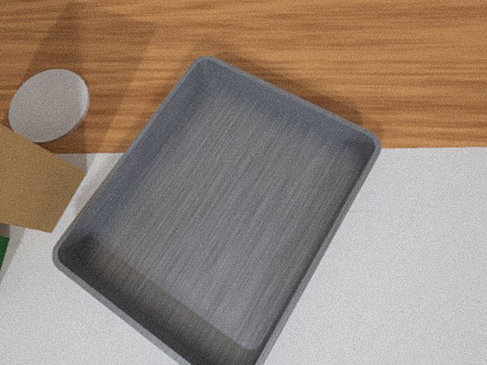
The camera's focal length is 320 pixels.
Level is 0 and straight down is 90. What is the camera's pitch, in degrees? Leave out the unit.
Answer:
72
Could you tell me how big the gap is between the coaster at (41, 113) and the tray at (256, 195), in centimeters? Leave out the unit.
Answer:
8.4
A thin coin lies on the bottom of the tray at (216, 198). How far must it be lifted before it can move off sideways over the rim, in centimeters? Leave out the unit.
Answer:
2.8
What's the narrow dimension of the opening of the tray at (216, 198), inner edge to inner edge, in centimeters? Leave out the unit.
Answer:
17.5
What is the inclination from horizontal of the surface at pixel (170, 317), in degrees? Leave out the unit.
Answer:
0
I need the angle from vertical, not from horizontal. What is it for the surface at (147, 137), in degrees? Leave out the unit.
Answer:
1
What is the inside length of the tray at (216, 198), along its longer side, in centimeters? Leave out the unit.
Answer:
21.5
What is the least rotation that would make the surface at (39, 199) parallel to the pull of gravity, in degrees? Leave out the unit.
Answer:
0
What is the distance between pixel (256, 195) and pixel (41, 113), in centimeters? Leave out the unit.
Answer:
24.2
